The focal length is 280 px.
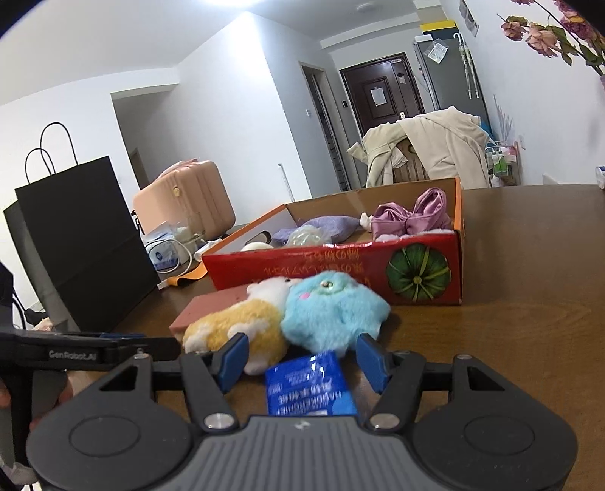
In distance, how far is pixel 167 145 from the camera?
3.42 meters

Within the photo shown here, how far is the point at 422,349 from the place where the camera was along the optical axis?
0.20m

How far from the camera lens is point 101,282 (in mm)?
442

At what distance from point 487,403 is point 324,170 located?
345.0 centimetres

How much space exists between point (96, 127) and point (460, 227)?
329.0cm

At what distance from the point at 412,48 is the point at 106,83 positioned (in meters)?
4.29

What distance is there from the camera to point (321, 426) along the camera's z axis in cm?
5.3

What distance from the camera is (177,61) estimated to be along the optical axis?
103.13 inches

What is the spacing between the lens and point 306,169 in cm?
288.2

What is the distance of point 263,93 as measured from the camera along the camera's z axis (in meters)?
2.51

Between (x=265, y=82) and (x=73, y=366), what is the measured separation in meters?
3.11

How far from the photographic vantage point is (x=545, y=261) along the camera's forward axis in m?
0.23

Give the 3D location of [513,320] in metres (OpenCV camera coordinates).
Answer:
(0.174, 0.039, 0.184)

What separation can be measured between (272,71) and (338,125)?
5.386 feet

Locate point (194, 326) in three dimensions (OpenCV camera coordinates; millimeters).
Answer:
(-97, 48, 234)

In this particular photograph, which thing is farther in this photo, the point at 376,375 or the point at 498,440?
the point at 376,375

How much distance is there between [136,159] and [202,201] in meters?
4.39

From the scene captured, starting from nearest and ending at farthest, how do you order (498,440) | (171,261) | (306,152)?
(498,440)
(171,261)
(306,152)

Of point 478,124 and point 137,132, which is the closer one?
point 478,124

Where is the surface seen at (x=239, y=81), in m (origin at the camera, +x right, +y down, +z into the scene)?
(-0.720, -2.123, 2.531)

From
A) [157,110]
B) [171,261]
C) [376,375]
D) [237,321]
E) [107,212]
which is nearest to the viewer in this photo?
[376,375]

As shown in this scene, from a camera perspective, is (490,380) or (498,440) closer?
(498,440)

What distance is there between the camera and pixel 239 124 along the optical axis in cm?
282.0
